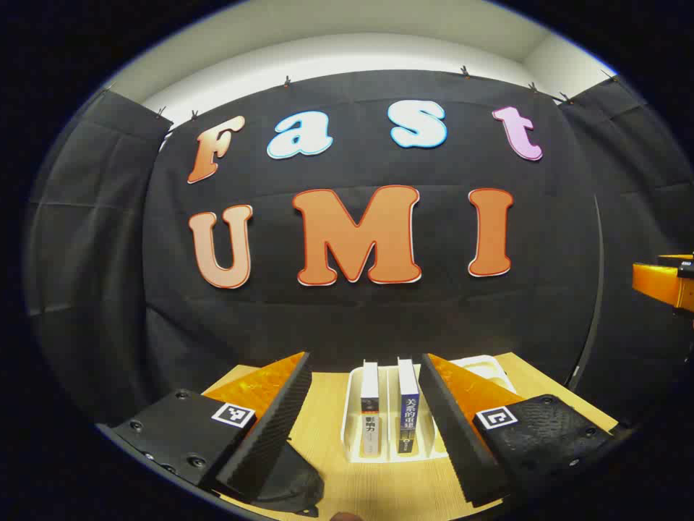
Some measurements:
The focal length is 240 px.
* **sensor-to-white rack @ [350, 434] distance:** 34.8 cm
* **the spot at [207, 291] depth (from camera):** 77.4 cm
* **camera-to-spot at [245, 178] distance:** 70.2 cm
